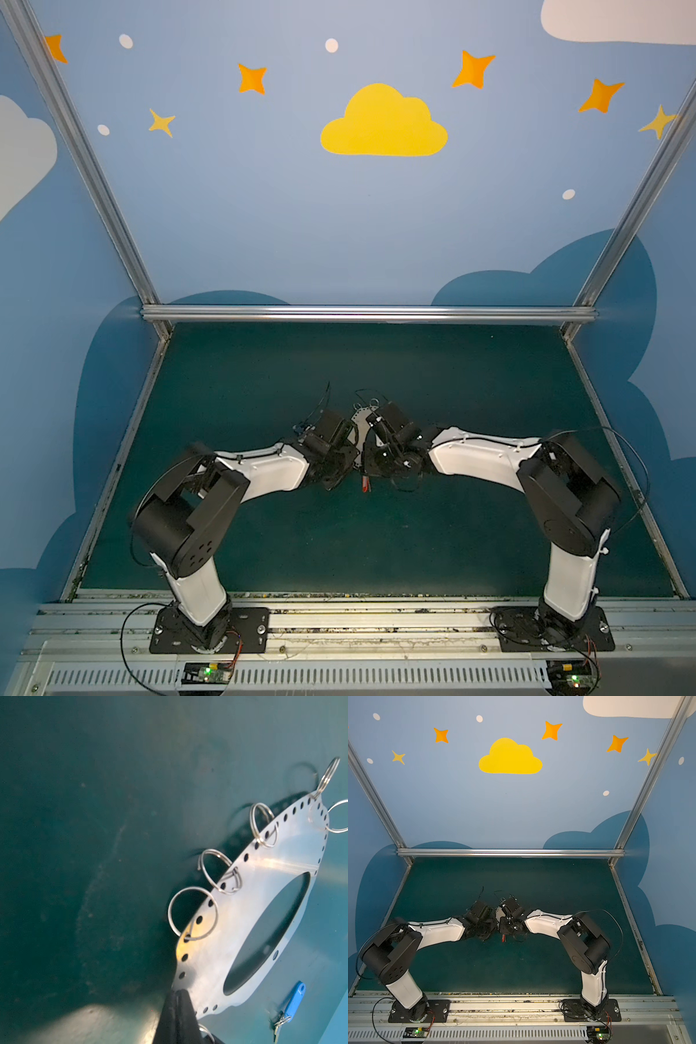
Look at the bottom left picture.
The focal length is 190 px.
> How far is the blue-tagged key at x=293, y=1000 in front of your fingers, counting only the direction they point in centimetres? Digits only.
9.0
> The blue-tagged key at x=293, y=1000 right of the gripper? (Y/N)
Y.
